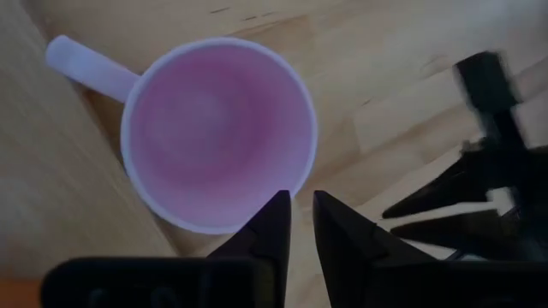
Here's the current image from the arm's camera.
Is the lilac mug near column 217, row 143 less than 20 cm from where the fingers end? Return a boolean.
True
